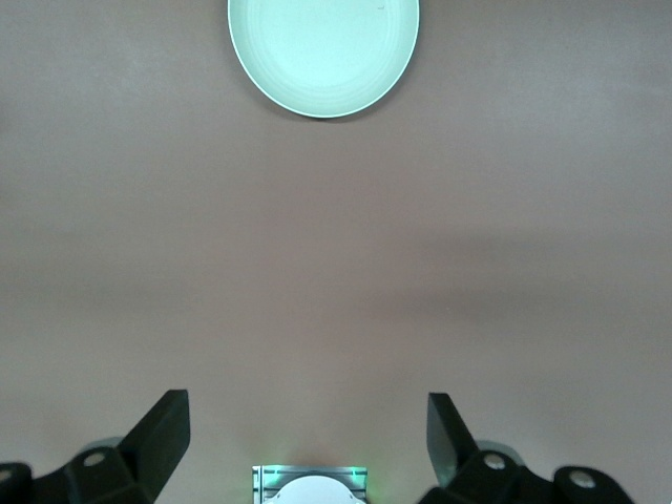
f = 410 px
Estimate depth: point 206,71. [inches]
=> Its depth is about 20.1 inches.
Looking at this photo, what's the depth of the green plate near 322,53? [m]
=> Somewhere near 0.508 meters.
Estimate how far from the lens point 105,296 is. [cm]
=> That's 59.1 centimeters.
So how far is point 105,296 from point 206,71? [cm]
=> The distance is about 35.0 centimeters.
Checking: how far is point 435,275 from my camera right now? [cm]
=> 60.2 centimeters from the camera.
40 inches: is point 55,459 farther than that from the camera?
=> no
